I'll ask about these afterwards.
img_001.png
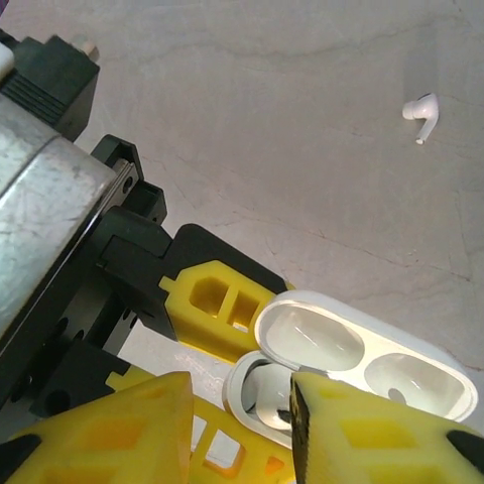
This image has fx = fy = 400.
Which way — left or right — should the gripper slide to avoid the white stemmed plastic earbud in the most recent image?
left

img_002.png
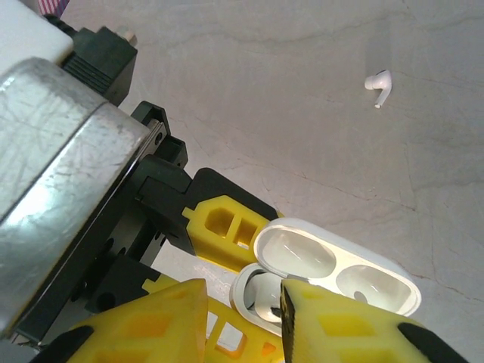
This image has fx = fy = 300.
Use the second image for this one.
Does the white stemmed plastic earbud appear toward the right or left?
right

